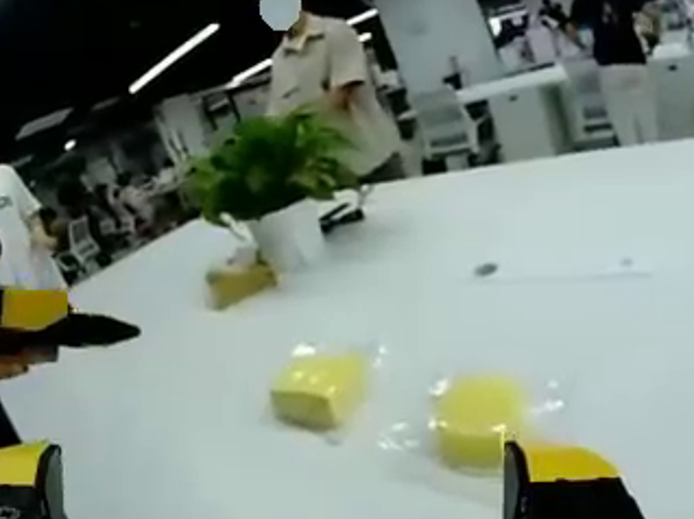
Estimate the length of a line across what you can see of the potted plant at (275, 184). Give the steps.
Physical span ≈ 27.2 cm
Opposite edges: (246, 224), (322, 120)
Apparent span = √((322 - 246)² + (224 - 120)²) = 129 px
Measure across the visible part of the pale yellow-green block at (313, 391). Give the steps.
Physical span ≈ 9.9 cm
Opposite edges: (271, 391), (365, 391)
Apparent span = 365 - 271 = 94 px
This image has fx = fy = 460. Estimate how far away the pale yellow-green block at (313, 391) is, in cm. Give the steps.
Depth = focal length · physical span / apparent span = 460 · 9.9 / 94 = 48.4 cm
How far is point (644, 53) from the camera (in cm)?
191.2
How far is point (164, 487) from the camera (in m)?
0.44
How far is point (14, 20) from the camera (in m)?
3.16
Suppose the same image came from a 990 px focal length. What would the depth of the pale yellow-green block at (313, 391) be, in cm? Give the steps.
Depth = focal length · physical span / apparent span = 990 · 9.9 / 94 = 104.3 cm
